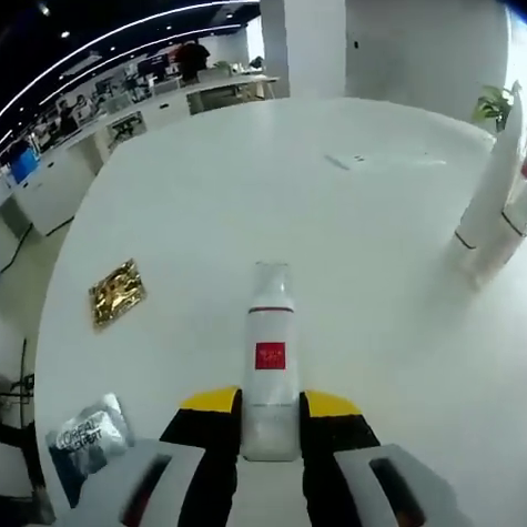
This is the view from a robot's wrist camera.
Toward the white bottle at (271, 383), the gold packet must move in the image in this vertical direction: down.
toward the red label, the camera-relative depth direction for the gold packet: closer
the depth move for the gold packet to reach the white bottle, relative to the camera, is closer
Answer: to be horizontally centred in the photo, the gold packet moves right.
